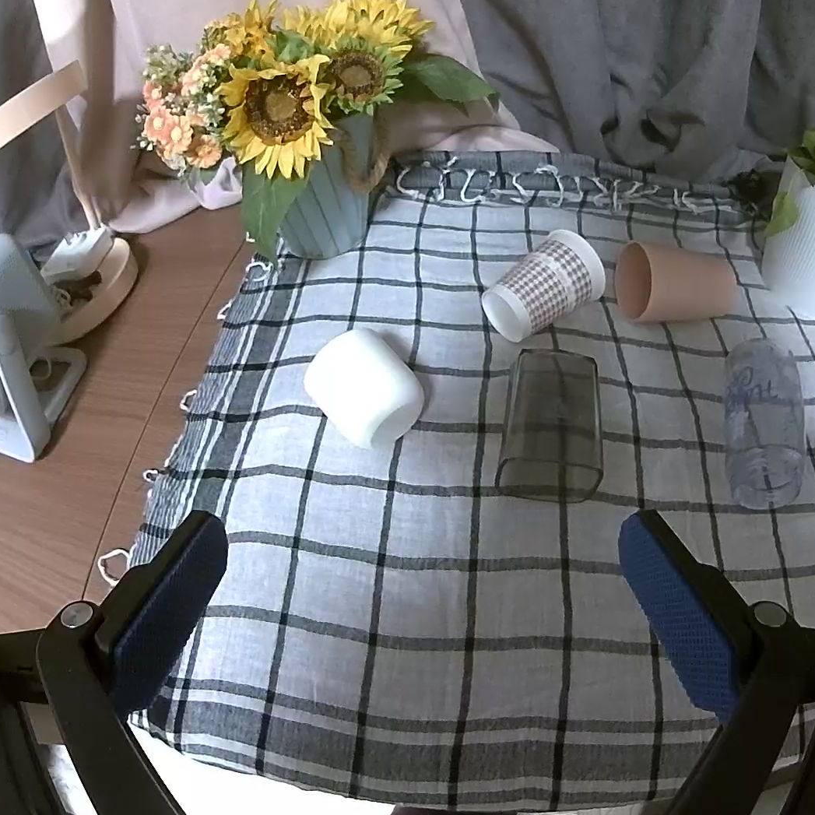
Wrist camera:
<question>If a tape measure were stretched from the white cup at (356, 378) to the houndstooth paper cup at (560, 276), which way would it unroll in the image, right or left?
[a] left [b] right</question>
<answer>b</answer>
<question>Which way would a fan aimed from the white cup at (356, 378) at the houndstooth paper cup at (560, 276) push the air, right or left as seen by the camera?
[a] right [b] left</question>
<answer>a</answer>
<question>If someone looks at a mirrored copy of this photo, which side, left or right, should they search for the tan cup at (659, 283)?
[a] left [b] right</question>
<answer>a</answer>
